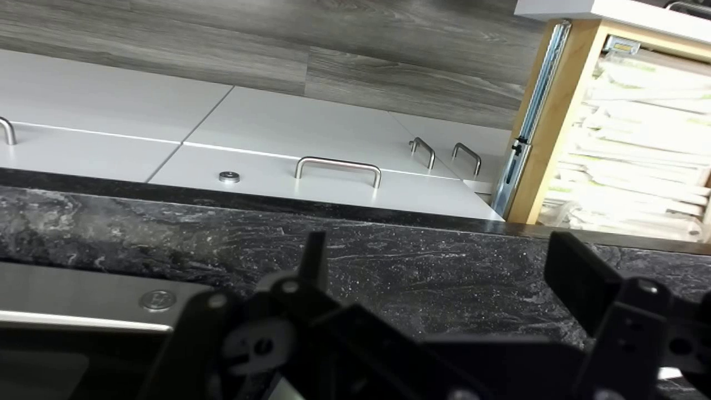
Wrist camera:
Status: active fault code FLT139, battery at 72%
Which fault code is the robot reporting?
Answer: FLT139
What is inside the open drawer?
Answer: Many white, plastic-looking items are packed in the open drawer.
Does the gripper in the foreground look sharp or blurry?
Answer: Blurry
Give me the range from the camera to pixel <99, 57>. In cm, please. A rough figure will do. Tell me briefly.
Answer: It's 110 centimetres away.
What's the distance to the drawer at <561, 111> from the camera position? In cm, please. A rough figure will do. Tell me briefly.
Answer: It's about 49 centimetres away.
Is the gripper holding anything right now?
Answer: No, nothing can be seen held between its fingers.
